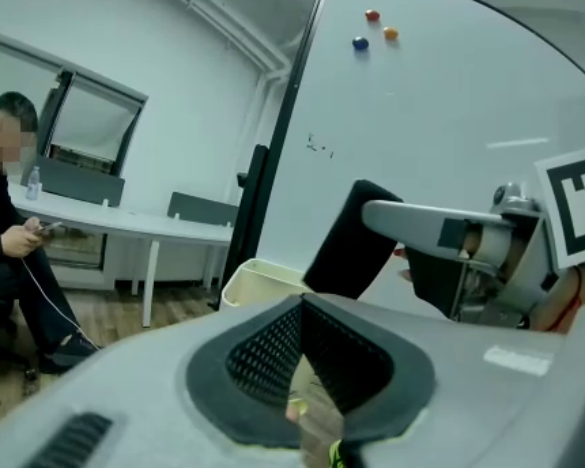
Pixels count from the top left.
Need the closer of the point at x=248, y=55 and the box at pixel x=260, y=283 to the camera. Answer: the box at pixel x=260, y=283
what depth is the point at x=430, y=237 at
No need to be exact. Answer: 5 inches
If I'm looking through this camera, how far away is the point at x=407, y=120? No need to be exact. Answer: 10 inches
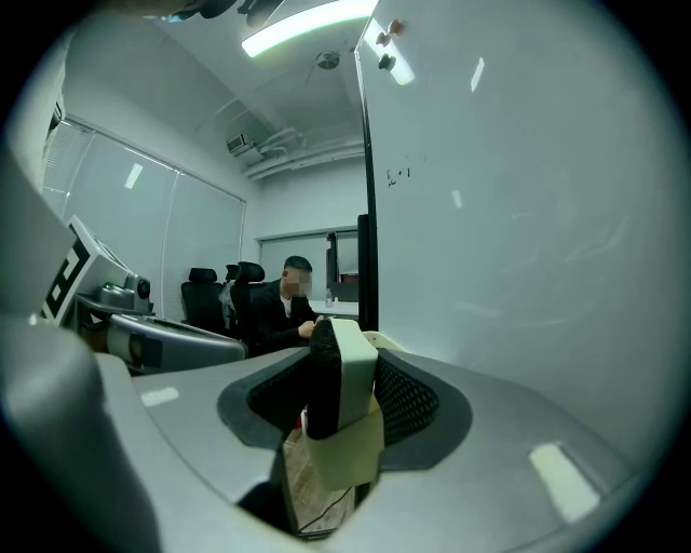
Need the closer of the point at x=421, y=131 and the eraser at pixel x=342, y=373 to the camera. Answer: the eraser at pixel x=342, y=373
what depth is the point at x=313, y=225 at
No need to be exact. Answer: 92 inches
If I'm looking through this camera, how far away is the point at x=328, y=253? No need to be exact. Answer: 94 inches
